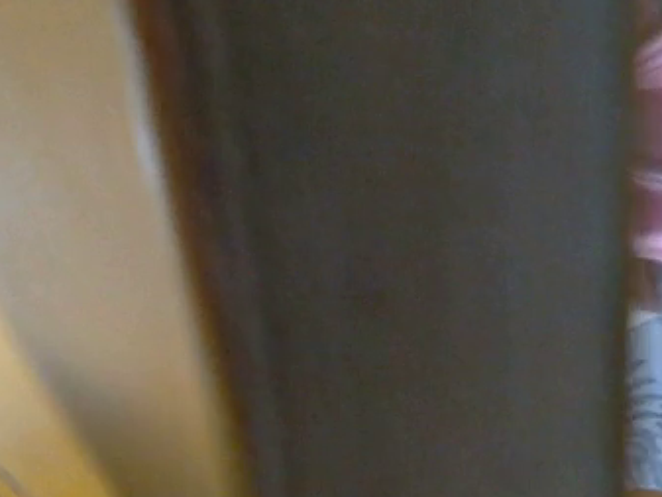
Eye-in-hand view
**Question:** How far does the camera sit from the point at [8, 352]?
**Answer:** It's roughly 7.2cm from the lens.

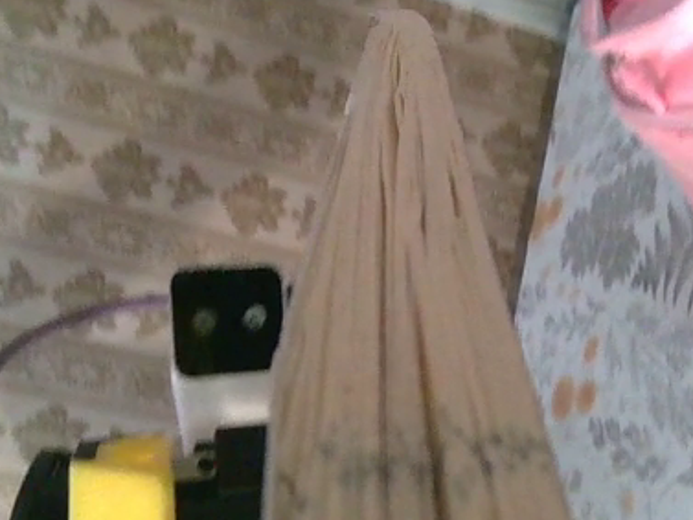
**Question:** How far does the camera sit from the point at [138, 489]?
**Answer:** It's roughly 17.9cm from the lens.

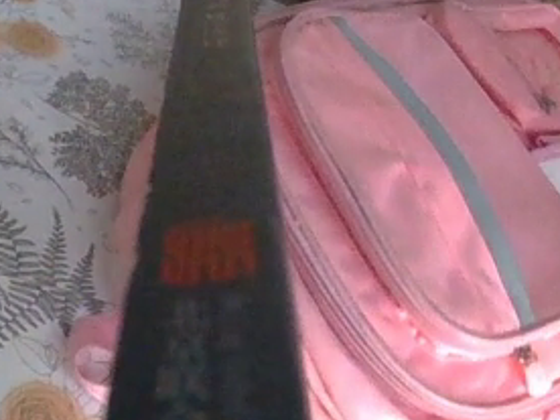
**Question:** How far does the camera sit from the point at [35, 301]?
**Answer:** It's roughly 38.9cm from the lens.

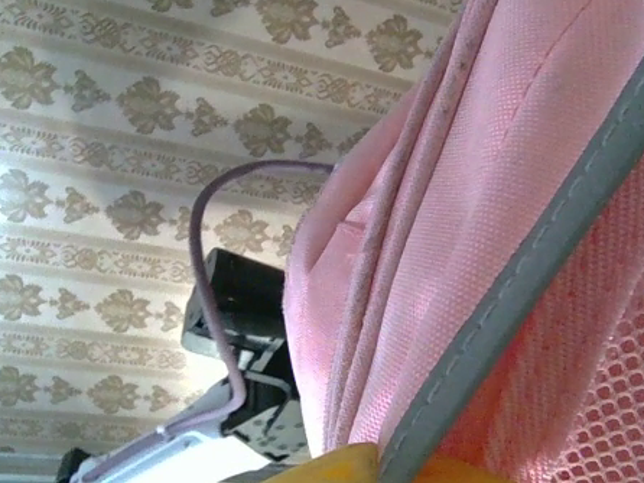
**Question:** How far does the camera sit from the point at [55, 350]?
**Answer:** It's roughly 80.2cm from the lens.

